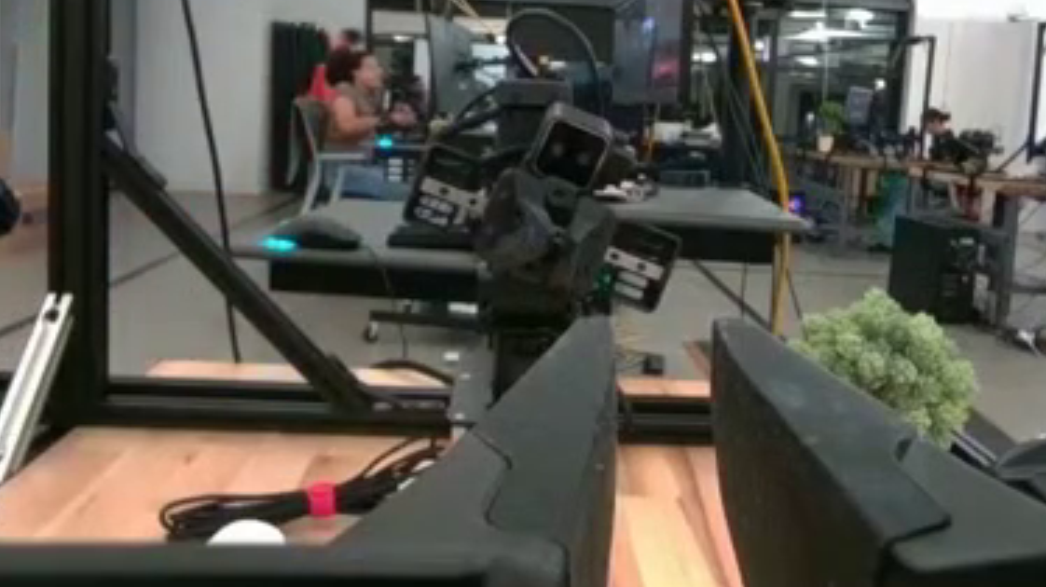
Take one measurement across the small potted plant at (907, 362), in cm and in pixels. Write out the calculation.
Real size ≈ 11.7 cm
Edges: (832, 312), (969, 404)
Size in the image = √((969 - 832)² + (404 - 312)²) = 165 px
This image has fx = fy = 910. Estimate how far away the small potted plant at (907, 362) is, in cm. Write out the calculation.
Distance from the camera = focal length · real size / size in the image = 910 · 11.7 / 165 = 64.5 cm
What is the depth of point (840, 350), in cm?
67.2
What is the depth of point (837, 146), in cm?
552.0
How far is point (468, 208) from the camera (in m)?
0.602
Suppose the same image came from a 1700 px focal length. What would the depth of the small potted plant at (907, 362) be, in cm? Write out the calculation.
Distance from the camera = focal length · real size / size in the image = 1700 · 11.7 / 165 = 120.5 cm
